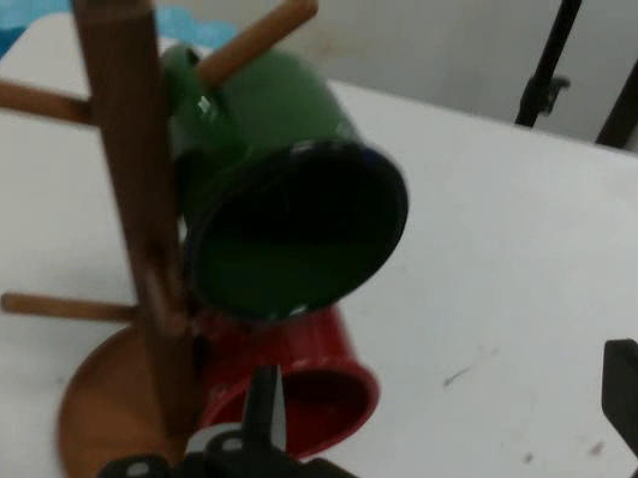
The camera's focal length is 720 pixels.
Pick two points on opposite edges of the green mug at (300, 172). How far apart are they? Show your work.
Physical span ≈ 7.8 cm
Endpoints: (179, 188), (388, 161)
Apparent span = √((388 - 179)² + (188 - 161)²) = 211 px
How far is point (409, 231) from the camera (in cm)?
56.2
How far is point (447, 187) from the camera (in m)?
0.59
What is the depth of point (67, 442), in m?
0.43
